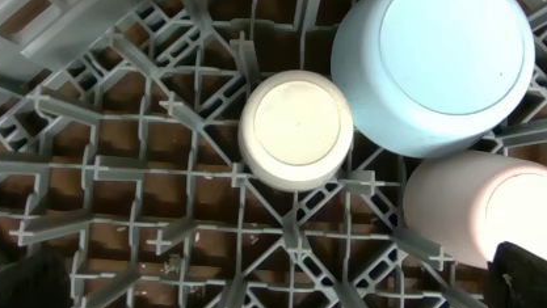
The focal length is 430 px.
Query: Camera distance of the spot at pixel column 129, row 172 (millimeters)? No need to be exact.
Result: ~307 mm
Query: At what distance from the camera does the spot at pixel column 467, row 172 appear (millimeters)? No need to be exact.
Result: ~242 mm
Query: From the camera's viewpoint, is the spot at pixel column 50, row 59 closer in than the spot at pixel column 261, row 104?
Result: no
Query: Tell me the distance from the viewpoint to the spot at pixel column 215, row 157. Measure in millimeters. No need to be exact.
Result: ~319 mm
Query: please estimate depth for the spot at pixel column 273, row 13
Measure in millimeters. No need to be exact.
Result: ~326 mm
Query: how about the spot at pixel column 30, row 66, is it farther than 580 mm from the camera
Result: no
